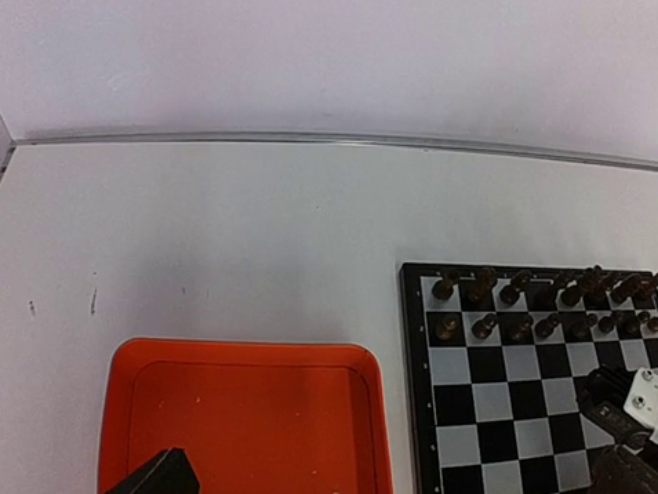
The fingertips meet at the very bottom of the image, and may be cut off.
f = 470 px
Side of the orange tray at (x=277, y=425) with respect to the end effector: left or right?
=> Left.
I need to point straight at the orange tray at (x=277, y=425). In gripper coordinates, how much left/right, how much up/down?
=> Move the gripper 8.5 cm to the left and 17.2 cm down.
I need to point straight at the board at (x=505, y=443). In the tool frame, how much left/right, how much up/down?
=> The alignment correction needed for the board at (x=505, y=443) in the end effector's frame is 8.7 cm to the right and 19.5 cm down.
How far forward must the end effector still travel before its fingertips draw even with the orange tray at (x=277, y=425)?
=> 17.2 cm along the approach axis.
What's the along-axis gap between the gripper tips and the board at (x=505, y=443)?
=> The board at (x=505, y=443): 17.4 cm.
